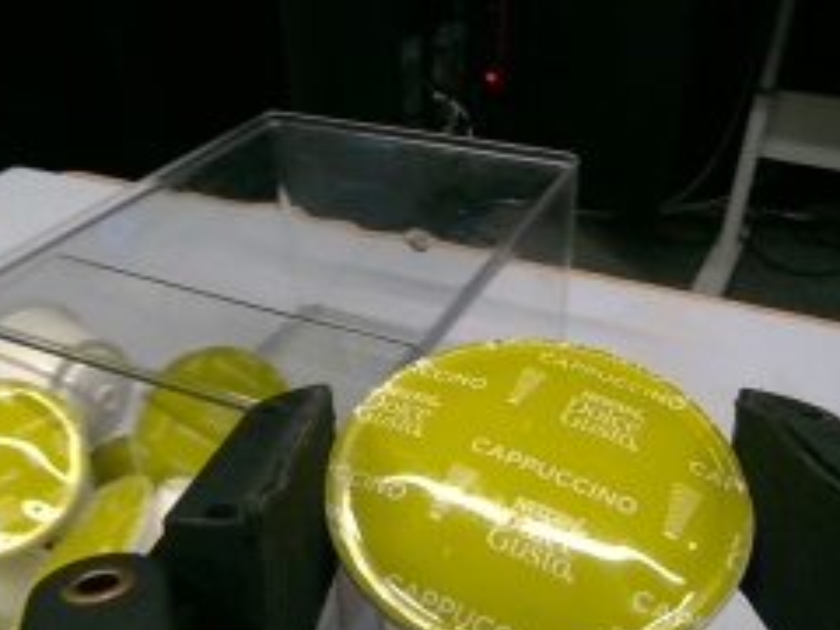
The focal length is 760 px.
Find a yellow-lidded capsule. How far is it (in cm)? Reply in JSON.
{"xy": [540, 481], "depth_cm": 8.3}
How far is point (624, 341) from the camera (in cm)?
40.7
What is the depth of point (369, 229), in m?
0.371
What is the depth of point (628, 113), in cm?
148.7
